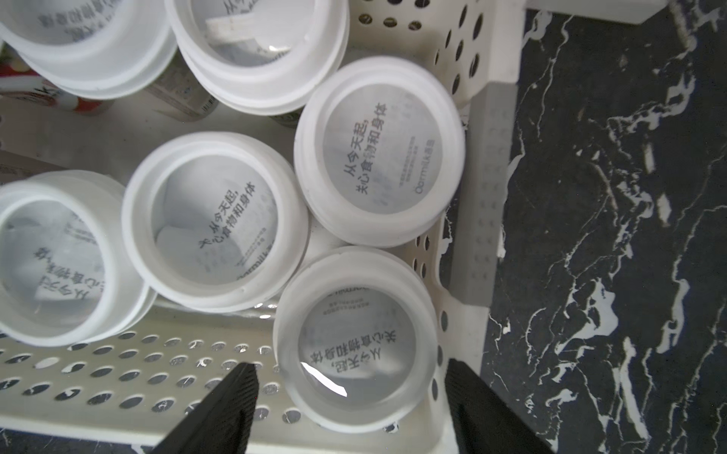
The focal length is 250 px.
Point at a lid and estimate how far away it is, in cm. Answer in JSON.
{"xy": [379, 134], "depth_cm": 10.3}
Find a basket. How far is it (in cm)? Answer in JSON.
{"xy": [117, 388], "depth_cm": 12.5}
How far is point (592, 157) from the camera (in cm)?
17.7
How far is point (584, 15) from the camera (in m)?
0.171
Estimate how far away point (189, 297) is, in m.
0.098
